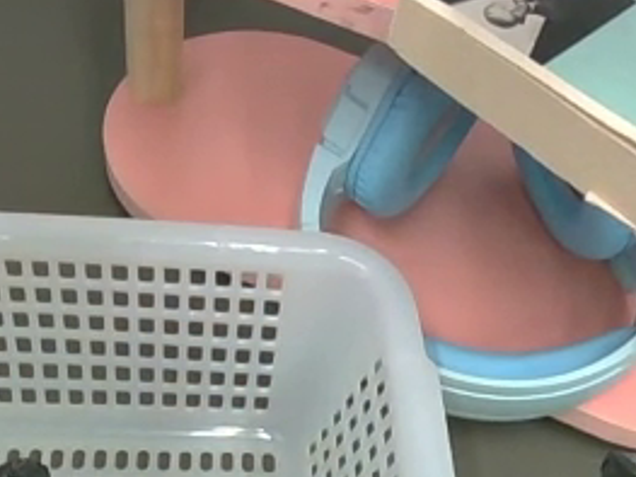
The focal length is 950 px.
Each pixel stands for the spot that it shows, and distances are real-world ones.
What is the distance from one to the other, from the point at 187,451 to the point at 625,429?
0.206 metres

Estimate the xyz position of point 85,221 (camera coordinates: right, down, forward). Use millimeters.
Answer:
(-90, -6, 371)

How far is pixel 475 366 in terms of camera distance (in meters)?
0.409

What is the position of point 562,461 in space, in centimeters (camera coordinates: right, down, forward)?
(11.9, 10.8, 45.0)

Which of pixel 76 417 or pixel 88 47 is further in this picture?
pixel 88 47

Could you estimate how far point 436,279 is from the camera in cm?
47.9

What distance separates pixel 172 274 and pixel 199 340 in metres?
0.034

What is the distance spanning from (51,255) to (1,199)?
0.160 meters

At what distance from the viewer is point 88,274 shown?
381 mm

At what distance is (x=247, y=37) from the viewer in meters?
0.589

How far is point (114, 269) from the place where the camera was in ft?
1.256

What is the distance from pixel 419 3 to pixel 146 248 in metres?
0.142

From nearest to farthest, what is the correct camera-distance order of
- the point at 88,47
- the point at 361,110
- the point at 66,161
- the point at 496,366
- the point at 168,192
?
the point at 496,366 < the point at 361,110 < the point at 168,192 < the point at 66,161 < the point at 88,47

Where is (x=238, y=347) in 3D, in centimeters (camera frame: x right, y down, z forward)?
(-3.4, 4.7, 40.5)

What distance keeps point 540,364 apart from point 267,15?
0.333m

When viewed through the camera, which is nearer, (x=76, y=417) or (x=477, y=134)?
(x=76, y=417)

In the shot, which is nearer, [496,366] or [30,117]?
[496,366]

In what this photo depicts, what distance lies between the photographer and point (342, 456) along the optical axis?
0.380 m

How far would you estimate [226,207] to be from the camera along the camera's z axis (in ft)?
1.616

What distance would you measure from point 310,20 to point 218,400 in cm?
31.0

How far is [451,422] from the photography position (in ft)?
1.499

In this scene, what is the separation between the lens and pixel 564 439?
18.04 inches

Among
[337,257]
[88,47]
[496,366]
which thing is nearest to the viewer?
[337,257]
